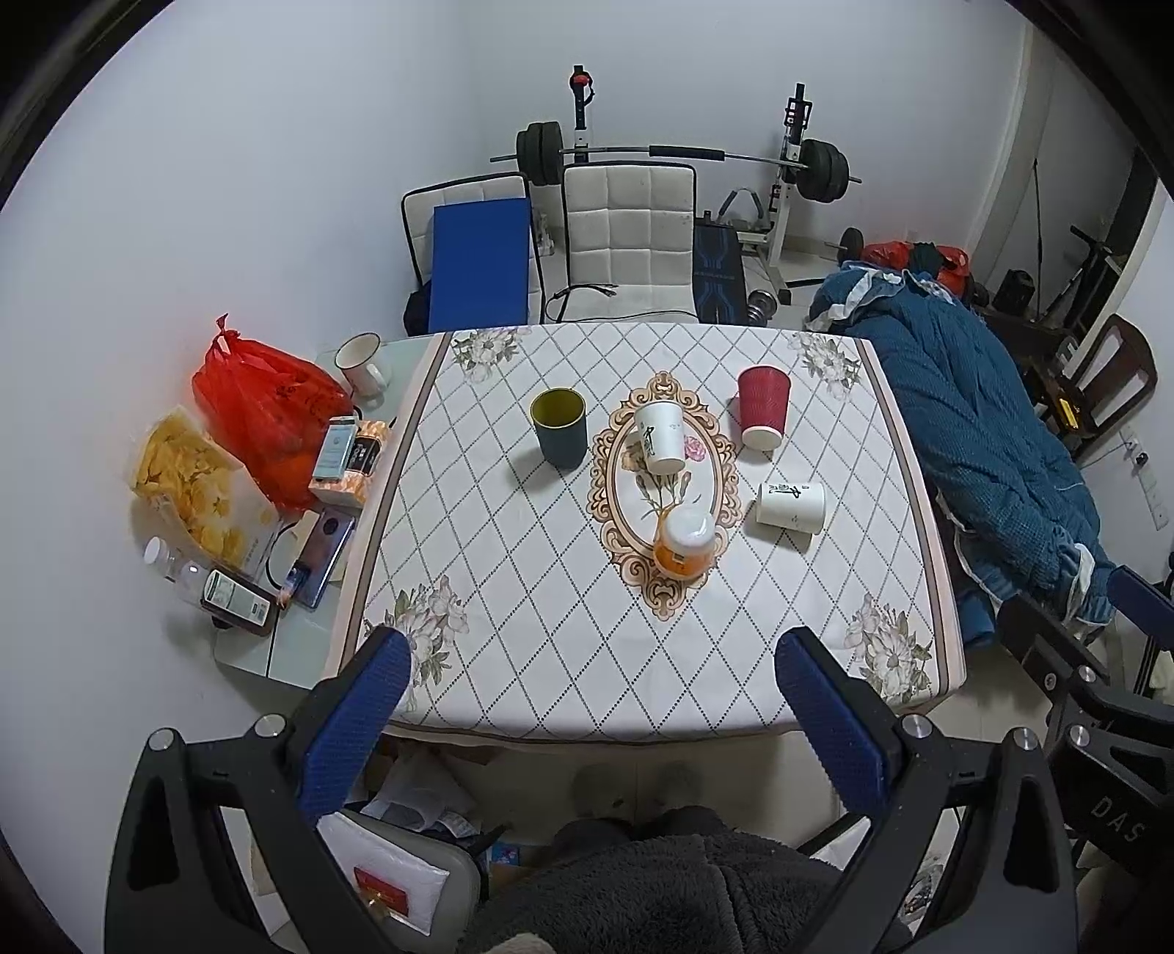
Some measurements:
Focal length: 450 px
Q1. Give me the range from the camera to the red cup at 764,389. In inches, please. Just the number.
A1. 24.7

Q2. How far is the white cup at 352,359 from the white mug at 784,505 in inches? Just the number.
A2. 30.2

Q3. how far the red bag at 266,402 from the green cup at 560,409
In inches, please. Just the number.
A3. 18.6

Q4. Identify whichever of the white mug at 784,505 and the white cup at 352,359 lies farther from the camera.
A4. white cup

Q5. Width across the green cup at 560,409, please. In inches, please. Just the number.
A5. 2.6

